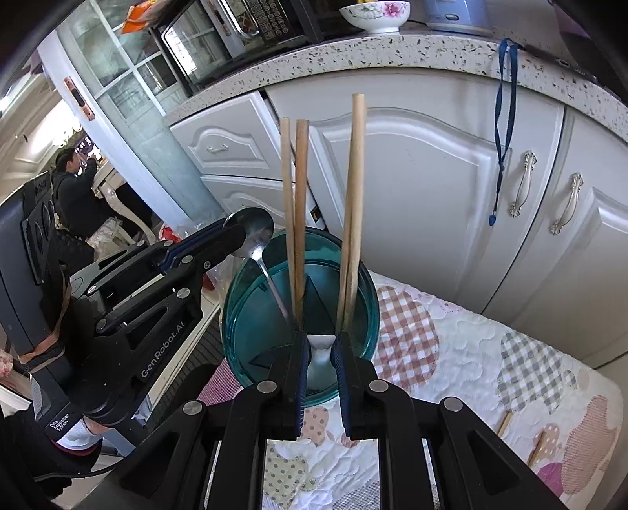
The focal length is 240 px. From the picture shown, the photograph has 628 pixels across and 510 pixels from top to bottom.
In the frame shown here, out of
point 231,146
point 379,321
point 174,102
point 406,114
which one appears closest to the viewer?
point 379,321

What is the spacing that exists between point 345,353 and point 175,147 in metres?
0.877

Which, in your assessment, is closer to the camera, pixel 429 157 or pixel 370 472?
pixel 370 472

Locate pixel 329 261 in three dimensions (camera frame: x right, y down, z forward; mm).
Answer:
(10, -13, 185)

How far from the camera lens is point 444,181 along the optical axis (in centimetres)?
29.5

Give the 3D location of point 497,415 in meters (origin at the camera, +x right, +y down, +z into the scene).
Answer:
(0.187, 0.142, 0.168)

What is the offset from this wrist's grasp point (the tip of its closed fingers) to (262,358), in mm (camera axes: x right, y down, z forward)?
(-44, 27, 53)

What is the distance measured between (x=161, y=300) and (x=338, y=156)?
0.378 metres

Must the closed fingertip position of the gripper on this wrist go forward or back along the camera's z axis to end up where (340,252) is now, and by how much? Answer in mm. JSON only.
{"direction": "forward", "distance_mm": 41}

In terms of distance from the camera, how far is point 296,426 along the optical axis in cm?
6.7

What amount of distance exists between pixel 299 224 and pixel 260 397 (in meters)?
0.123

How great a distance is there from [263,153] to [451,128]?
0.365 m

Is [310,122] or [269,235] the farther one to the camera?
[310,122]

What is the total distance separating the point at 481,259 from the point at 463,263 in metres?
0.043

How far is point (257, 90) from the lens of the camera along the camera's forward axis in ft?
1.032

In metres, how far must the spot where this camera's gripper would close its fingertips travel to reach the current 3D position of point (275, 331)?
0.093

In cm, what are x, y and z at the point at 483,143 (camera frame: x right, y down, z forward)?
(20.2, -16.4, 20.7)

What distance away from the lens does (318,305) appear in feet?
0.693

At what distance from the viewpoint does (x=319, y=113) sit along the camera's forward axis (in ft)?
1.038

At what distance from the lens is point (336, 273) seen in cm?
19.1

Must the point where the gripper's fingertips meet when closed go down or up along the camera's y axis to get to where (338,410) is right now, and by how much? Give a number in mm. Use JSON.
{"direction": "down", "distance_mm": 104}

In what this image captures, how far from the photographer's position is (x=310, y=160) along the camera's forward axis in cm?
43.1

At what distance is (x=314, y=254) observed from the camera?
18.8 cm

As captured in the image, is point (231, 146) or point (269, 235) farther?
point (231, 146)

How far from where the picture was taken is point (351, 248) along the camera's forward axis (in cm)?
14.9

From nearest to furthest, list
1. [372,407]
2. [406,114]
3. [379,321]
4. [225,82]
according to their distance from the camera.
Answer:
[372,407] < [379,321] < [406,114] < [225,82]

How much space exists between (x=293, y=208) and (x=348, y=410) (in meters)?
0.134
